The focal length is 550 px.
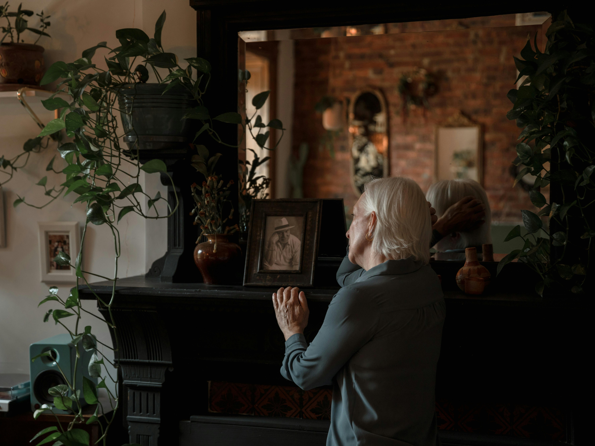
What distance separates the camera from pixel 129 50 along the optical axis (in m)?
1.93

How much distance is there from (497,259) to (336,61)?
102 cm

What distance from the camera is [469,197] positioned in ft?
7.05

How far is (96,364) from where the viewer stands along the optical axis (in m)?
2.02

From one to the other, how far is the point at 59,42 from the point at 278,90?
1088 mm

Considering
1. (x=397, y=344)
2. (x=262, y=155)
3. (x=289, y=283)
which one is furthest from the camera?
(x=262, y=155)

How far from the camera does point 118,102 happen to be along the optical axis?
207cm

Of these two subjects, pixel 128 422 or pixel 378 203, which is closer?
pixel 378 203

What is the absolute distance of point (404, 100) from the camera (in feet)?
9.27

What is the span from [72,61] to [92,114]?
0.31m

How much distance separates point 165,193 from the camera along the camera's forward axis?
2367 mm

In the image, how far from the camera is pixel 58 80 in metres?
2.53

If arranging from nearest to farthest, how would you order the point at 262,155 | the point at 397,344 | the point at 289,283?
the point at 397,344 → the point at 289,283 → the point at 262,155

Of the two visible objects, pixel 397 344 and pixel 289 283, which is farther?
pixel 289 283

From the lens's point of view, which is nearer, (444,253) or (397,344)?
(397,344)

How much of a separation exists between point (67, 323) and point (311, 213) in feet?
4.45

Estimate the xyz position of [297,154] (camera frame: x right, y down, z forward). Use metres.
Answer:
(0.00, -0.30, 2.43)

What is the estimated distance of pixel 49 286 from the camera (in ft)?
8.60

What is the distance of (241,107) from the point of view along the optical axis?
2286mm

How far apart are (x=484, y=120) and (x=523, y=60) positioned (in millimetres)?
506

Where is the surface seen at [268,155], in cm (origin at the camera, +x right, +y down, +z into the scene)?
(-13, -29, 234)

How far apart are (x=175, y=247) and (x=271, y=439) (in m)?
0.85

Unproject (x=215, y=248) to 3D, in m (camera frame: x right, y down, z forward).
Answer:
(-0.31, 0.10, 2.05)
